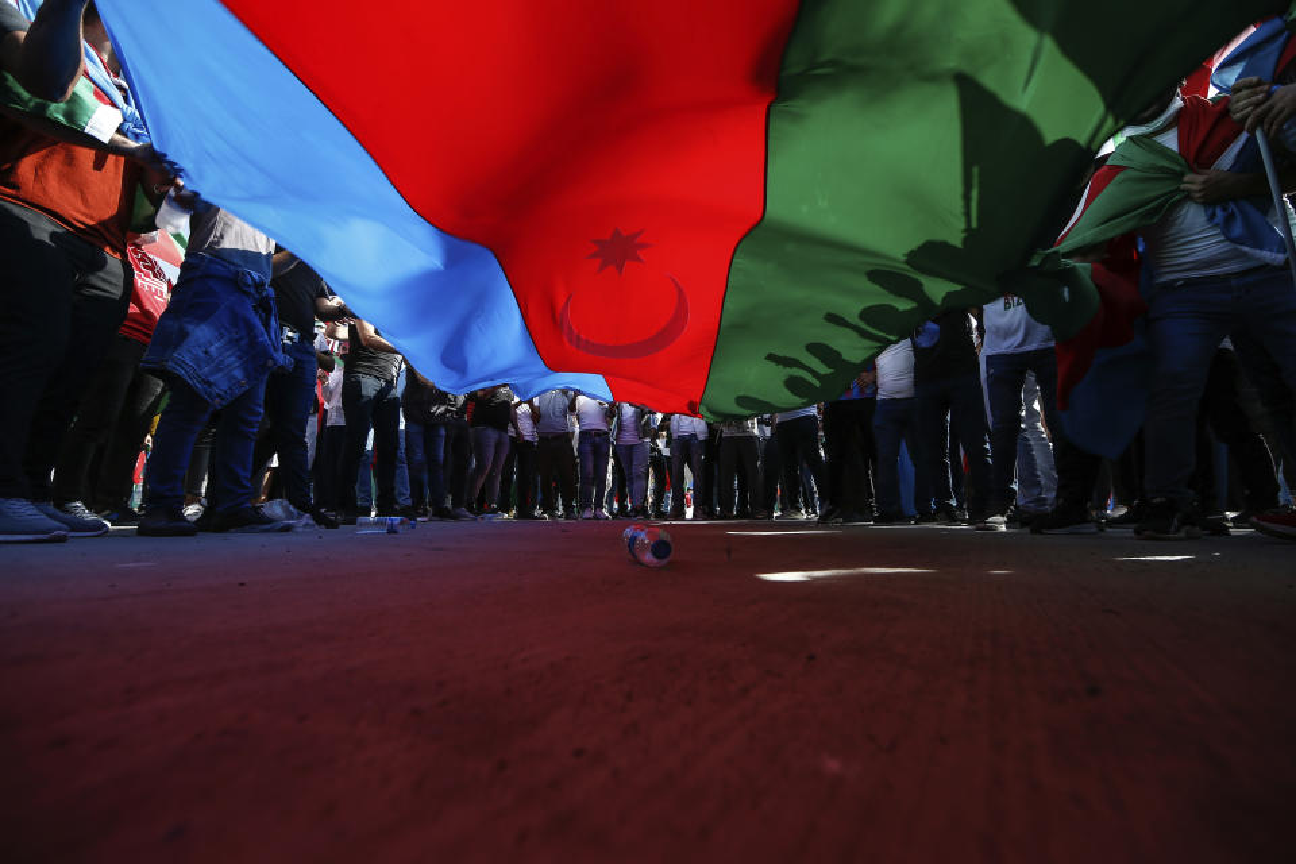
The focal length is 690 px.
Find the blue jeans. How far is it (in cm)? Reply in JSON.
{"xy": [290, 424], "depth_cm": 308.5}
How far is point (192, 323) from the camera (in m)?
2.44
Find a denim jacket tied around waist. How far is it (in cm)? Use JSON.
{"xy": [218, 331], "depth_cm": 247.2}
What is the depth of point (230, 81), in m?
1.91
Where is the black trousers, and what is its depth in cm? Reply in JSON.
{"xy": [108, 429], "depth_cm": 314.2}
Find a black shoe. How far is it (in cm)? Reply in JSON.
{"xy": [247, 521], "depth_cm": 276.7}
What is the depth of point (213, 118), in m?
1.97
